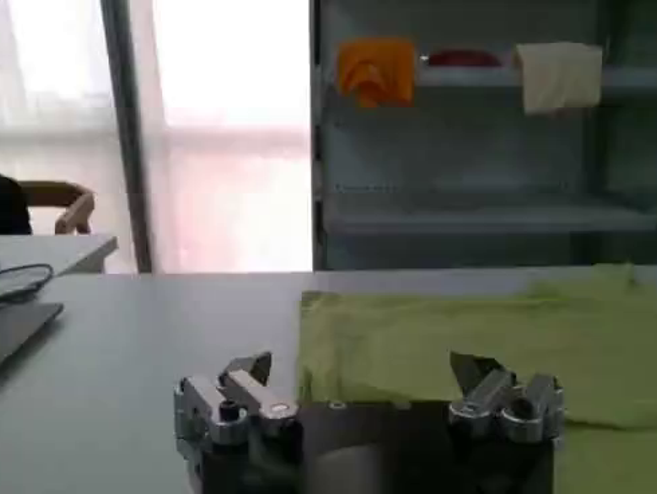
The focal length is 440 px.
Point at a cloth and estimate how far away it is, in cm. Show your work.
Pixel: (377, 59)
Opposite edges: (338, 72), (413, 72)
Size in the image = 413 − 338 = 75 px
True size ≈ 17.6 cm
Distance from the camera = focal length × true size ÷ size in the image = 440 × 17.6 ÷ 75 = 103.3 cm
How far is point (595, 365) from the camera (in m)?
0.38
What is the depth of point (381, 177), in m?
1.47
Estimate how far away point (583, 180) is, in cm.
149.7
